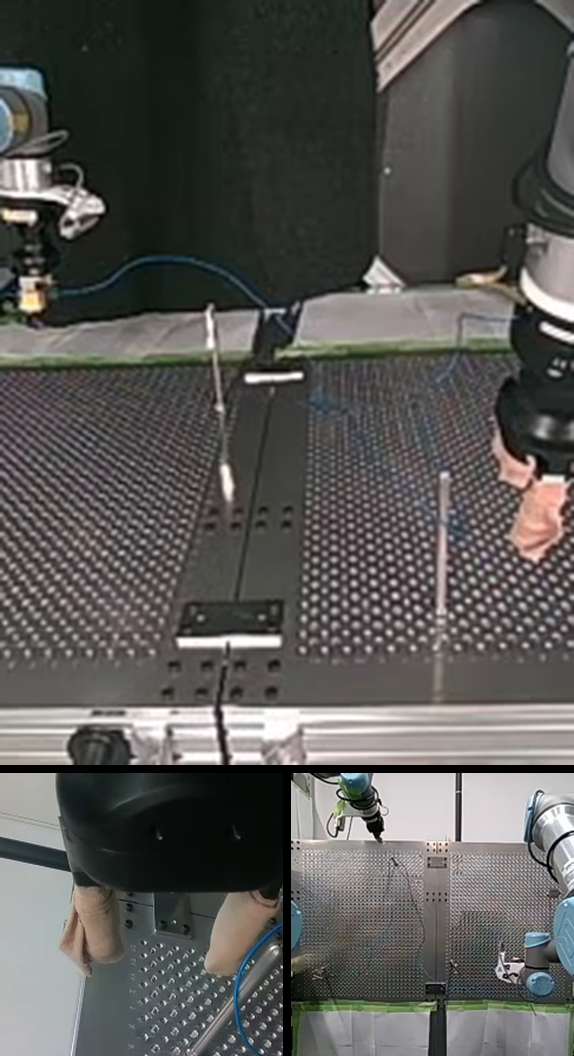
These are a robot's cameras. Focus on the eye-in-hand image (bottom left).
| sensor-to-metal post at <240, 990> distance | 26.4 centimeters |
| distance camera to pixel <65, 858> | 55.7 centimeters |
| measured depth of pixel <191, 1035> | 35.6 centimeters |
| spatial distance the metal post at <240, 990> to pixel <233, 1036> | 12.3 centimeters |
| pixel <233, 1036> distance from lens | 36.4 centimeters |
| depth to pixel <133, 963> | 40.0 centimeters |
